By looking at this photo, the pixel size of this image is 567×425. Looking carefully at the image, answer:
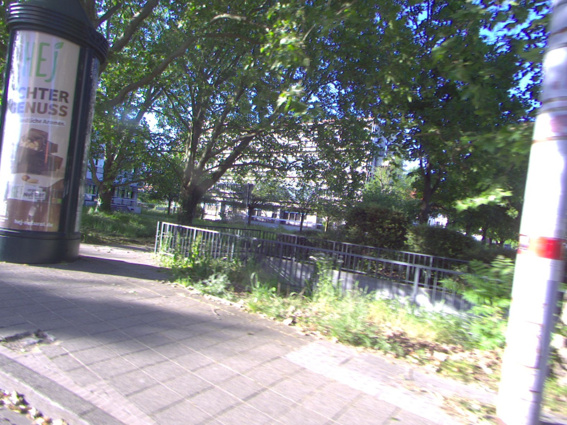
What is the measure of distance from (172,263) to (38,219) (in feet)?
9.30

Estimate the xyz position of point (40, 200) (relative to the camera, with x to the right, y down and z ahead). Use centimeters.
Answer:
(-438, -21, 622)

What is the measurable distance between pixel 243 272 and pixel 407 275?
569 cm

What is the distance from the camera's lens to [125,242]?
1172 cm

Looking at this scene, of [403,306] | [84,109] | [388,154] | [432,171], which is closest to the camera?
[84,109]

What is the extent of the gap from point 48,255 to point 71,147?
1966mm

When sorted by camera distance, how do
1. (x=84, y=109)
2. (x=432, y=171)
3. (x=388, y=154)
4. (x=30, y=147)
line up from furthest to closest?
(x=432, y=171) → (x=388, y=154) → (x=84, y=109) → (x=30, y=147)

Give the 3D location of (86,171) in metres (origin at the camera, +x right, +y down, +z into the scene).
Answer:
(-4.04, -0.79, 7.12)

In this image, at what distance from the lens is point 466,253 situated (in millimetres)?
10156

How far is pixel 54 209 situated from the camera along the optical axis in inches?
251

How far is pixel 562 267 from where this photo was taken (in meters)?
2.62

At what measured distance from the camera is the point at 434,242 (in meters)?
10.5

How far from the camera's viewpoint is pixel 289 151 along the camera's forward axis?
22.6 meters

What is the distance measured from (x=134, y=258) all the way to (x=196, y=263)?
7.00 ft

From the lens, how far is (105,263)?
24.0ft

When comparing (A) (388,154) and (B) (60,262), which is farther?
(A) (388,154)

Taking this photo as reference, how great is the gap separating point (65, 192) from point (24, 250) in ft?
3.89

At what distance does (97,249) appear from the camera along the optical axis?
9.37 metres

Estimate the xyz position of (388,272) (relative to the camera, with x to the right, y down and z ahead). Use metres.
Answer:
(3.36, 1.87, 11.19)

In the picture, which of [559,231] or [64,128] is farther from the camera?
[64,128]

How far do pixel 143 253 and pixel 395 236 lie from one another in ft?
26.1

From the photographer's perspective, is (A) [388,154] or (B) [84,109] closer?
(B) [84,109]

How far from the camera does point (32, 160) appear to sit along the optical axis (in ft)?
20.2
